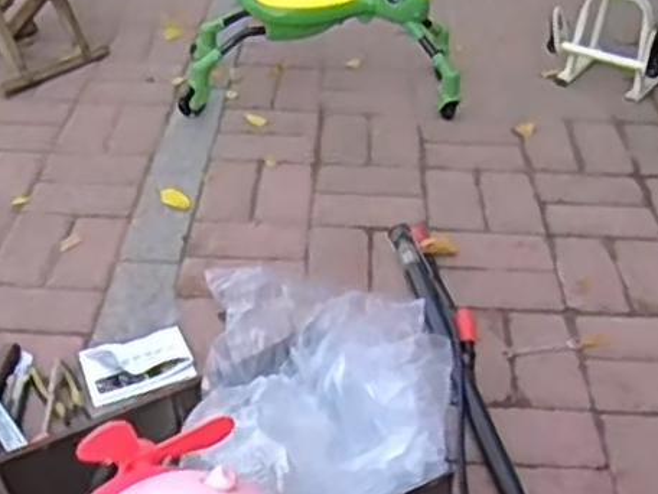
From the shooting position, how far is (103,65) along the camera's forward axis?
2.00 m

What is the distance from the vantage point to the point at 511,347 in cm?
136.5

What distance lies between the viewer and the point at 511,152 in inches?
70.35

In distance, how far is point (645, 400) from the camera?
128.5 centimetres

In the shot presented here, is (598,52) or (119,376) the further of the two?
(598,52)

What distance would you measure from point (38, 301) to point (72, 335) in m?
0.10

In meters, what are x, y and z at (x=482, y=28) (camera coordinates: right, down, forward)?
(0.367, -0.522, 2.267)

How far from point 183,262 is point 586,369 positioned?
622 millimetres

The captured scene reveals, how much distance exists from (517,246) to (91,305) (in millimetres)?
672

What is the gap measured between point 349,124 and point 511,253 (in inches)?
18.31

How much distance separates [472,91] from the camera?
76.73 inches

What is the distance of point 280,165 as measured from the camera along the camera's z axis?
1719 millimetres

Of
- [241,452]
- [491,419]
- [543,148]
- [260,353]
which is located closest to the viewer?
[241,452]

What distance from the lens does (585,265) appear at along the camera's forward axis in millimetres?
1513

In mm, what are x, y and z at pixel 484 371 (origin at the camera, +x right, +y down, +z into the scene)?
(212, 170, 1322)

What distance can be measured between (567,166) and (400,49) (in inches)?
19.31

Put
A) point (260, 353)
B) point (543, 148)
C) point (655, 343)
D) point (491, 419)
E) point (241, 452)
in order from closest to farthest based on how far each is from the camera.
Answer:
point (241, 452)
point (260, 353)
point (491, 419)
point (655, 343)
point (543, 148)

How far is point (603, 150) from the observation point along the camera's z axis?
1806mm

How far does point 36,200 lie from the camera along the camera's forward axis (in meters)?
1.61

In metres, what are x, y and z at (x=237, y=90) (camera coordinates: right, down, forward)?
(-0.185, -0.315, 1.911)

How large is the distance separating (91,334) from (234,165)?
1.533ft

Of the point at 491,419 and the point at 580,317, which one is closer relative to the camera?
the point at 491,419
